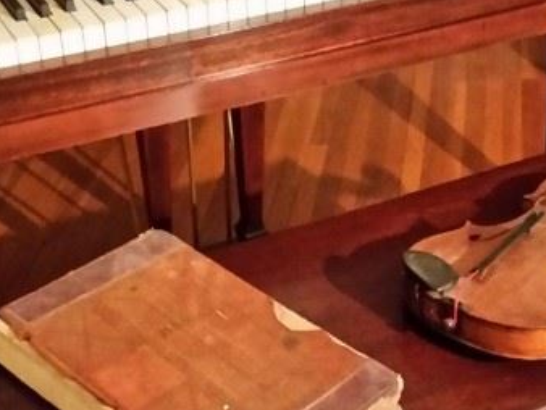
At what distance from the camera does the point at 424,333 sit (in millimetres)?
1335

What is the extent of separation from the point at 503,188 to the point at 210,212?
101cm

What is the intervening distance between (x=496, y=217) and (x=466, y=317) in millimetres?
277

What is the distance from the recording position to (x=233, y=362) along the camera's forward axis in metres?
1.24

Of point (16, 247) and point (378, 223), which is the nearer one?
point (378, 223)

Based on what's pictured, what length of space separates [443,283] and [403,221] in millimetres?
242

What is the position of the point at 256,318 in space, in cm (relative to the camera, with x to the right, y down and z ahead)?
(-2, 12, 130)

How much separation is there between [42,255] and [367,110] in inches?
34.7

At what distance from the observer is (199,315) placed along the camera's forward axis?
4.27ft

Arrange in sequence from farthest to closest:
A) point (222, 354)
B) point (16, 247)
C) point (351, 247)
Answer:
point (16, 247)
point (351, 247)
point (222, 354)

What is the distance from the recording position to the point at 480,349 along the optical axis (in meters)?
1.29

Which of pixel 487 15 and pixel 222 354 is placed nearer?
pixel 222 354

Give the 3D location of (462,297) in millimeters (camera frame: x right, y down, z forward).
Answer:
(198, 97, 1278)

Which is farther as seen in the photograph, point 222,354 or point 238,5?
point 238,5

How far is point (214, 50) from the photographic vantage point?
5.15ft

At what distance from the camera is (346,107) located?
287 cm

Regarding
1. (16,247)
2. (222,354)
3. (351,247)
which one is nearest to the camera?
(222,354)

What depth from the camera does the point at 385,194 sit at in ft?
8.23

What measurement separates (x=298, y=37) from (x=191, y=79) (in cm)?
15

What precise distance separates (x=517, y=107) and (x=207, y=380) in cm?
179

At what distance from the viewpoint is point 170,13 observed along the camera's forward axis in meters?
1.55

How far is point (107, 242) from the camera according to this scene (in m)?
2.40

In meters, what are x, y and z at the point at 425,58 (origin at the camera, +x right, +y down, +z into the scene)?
(0.21, -0.20, 1.71)
